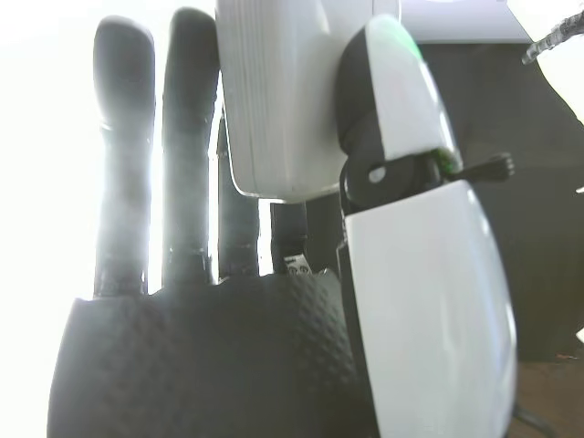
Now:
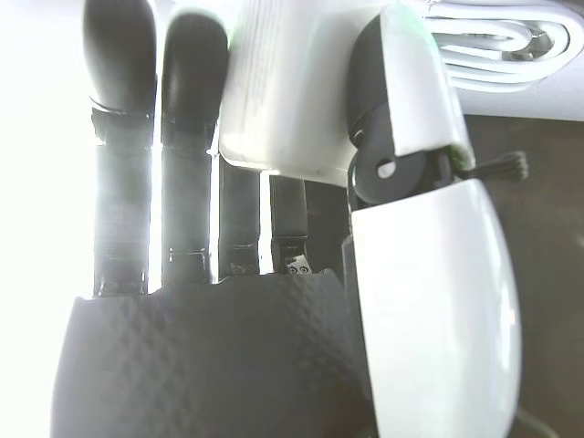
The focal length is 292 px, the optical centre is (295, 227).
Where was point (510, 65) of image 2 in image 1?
out of view
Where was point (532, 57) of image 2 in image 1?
out of view
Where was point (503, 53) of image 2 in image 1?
out of view
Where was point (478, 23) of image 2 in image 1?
out of view
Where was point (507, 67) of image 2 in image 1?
out of view
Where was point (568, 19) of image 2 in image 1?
out of view
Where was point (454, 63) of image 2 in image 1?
out of view
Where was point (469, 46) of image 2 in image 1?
out of view
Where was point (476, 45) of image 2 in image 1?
out of view
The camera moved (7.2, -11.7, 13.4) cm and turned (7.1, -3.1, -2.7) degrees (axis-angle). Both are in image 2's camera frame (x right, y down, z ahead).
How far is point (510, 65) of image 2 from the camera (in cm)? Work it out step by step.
In image 1: out of view, so can't triangulate
Depth by eye: about 19.3 cm
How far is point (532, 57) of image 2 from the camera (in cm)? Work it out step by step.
In image 1: out of view, so can't triangulate
Depth by eye: about 18.8 cm
